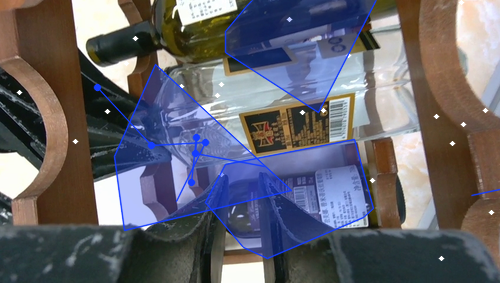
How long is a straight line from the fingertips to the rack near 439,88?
~10.4 centimeters
